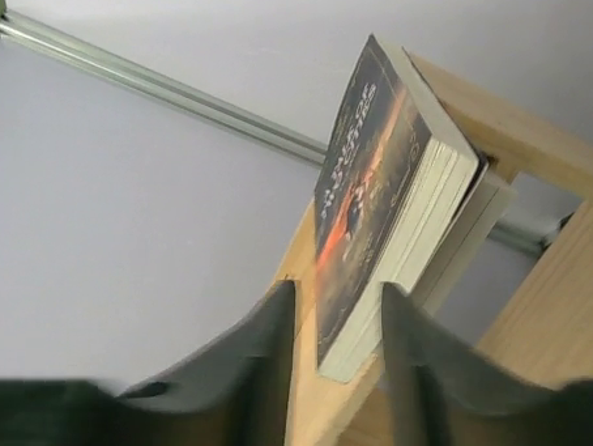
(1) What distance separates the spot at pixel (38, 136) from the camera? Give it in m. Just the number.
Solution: 0.732
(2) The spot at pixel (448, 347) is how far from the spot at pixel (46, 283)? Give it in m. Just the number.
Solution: 0.674
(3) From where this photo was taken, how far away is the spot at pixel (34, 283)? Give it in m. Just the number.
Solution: 0.668
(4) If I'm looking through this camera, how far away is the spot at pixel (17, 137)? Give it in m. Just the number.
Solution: 0.724
